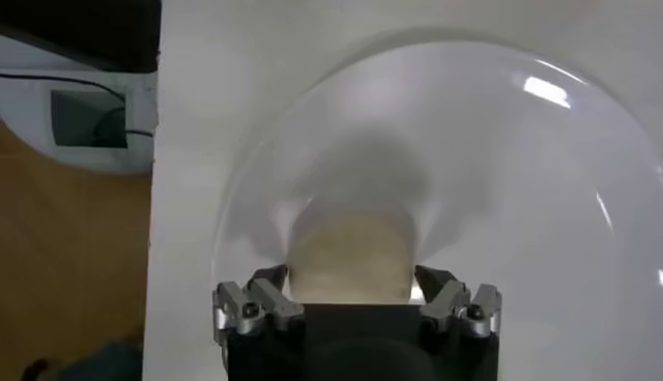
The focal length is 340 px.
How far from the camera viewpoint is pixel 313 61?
0.243m

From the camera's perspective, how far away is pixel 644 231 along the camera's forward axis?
9.29 inches

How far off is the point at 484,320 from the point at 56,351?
1.343 metres

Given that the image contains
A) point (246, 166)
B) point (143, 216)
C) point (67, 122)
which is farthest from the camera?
point (143, 216)

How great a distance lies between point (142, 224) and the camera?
102.0 cm

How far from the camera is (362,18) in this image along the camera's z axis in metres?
0.243

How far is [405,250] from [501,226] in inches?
2.79

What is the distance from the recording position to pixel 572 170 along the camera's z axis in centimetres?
23.6

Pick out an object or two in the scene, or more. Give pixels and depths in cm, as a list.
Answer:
- bun (350, 256): 23.7 cm

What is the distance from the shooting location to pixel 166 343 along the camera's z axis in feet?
0.794

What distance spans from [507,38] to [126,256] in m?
1.132

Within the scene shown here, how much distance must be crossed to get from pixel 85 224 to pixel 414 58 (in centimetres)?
116.4

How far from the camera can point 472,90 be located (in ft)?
0.752

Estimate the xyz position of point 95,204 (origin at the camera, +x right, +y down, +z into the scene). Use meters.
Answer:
(-0.733, 0.038, 1.029)

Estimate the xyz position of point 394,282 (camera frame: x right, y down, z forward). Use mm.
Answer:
(43, 65, 246)

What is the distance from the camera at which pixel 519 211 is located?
0.784ft

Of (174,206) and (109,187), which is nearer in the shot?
(174,206)
